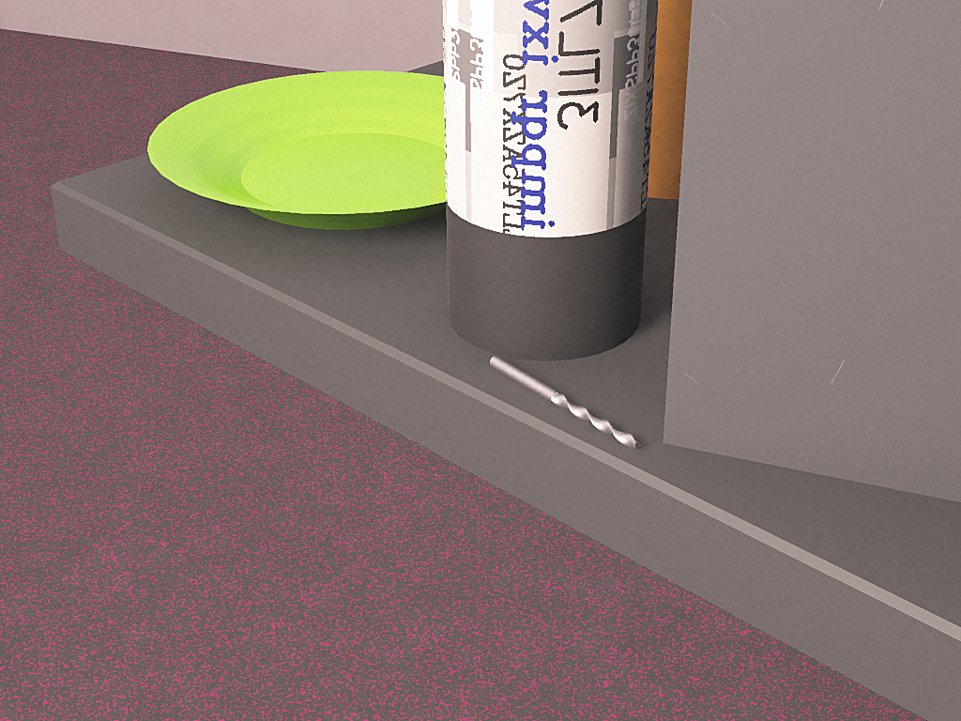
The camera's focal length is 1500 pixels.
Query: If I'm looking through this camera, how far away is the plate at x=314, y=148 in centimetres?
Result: about 58.1 centimeters
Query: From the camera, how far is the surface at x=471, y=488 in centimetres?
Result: about 206.0 centimeters
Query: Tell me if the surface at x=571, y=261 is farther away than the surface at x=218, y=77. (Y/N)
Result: N
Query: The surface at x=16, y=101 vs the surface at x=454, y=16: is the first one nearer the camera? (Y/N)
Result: N
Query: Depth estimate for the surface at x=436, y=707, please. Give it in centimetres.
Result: about 167.9 centimeters
